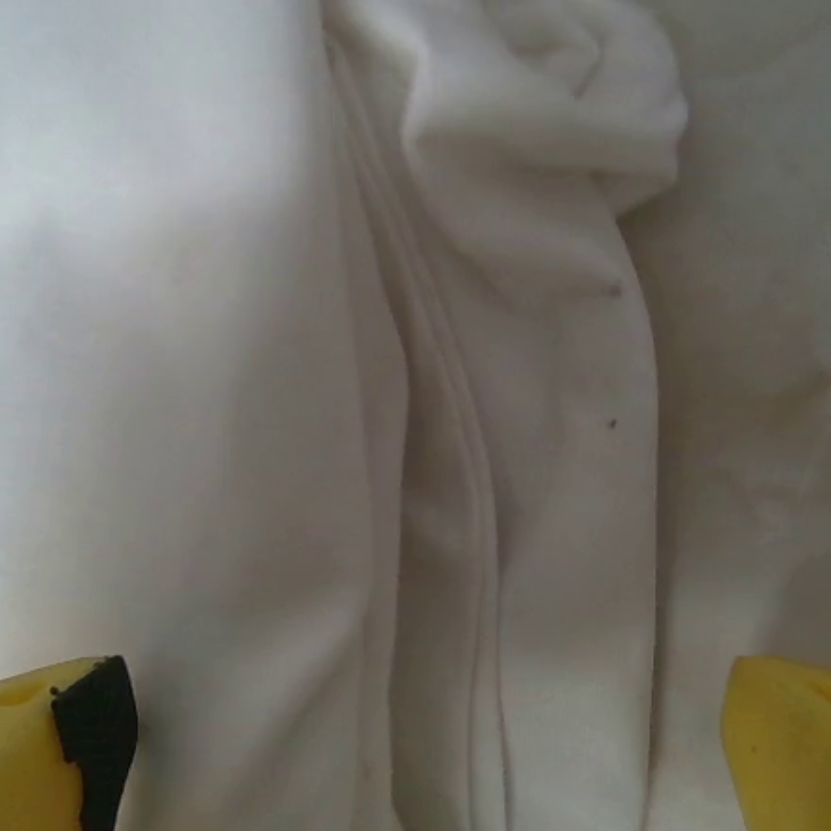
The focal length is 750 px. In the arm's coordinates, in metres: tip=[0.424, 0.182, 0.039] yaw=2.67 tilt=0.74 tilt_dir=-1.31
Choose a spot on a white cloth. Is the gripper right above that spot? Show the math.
White cloth: pixel (237, 359)
Spot straight below the gripper: (494, 661)
Error right in the image: about -0.025 m
Error up in the image: about 0.043 m
Image right, in the arm's axes = (cos(yaw), sin(yaw)) = (cos(2.67), sin(2.67)) = (-0.891, 0.454)
Image up, in the arm's axes = (-sin(yaw), cos(yaw)) = (-0.454, -0.891)
Move = error right * image right + error up * image up = -0.025 * (-0.891, 0.454) + 0.043 * (-0.454, -0.891) = (0.003, -0.050) m
New position = tip + move = (0.424, 0.182) + (0.003, -0.050) = (0.427, 0.132) m
Length of the move = sqrt(0.003^2 + (-0.050)^2) = 0.050 m
Lined up (within 0.02 m)? 0.050 >= 0.02, so no
